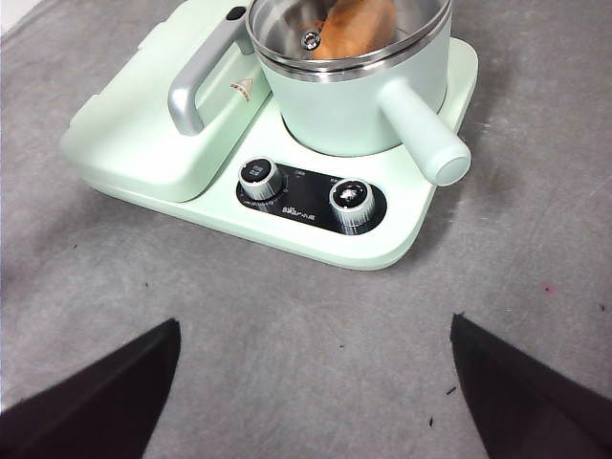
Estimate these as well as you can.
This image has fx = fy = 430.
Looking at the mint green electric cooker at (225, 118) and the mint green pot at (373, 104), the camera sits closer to the mint green pot.
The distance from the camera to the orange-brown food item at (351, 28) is 13.1 in.
